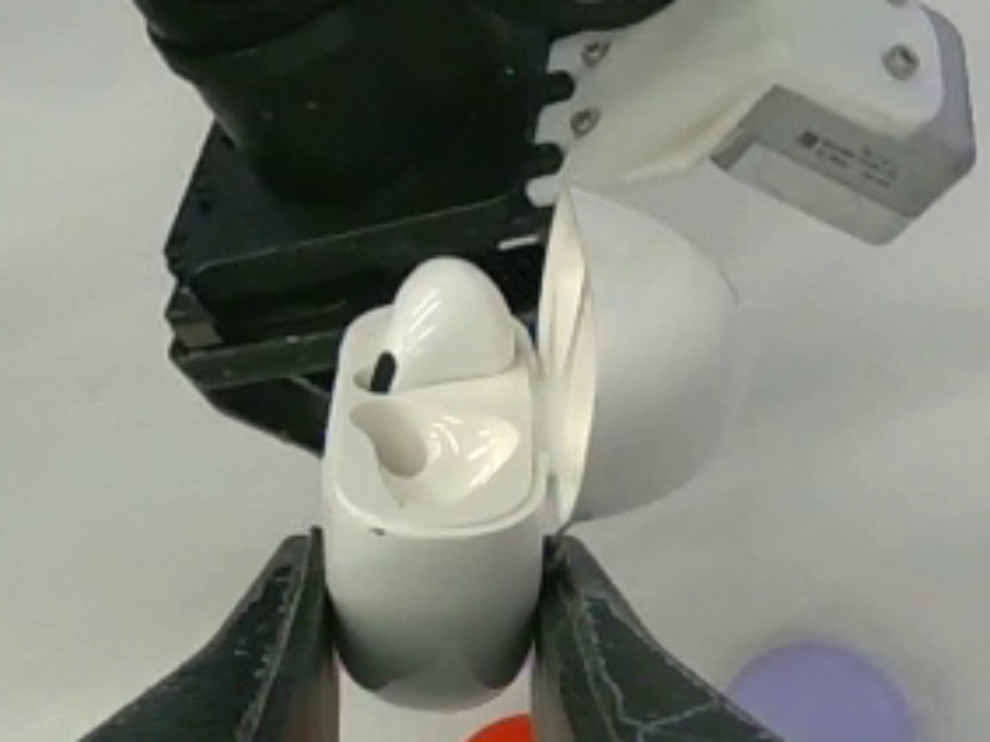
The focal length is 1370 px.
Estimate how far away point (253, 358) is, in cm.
27.4
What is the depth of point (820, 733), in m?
0.34
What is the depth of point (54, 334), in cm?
46.1
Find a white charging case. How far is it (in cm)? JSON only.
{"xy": [501, 435], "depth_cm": 12.5}
